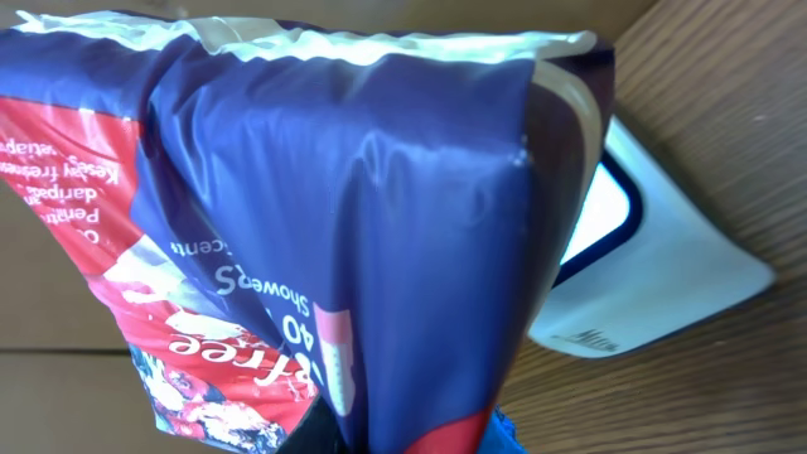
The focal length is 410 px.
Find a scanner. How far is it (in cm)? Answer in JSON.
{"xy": [656, 252], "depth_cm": 14.9}
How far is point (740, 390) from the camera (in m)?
0.165
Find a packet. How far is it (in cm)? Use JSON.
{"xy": [353, 216], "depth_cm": 6.1}
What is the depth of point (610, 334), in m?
0.179
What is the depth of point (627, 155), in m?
0.150
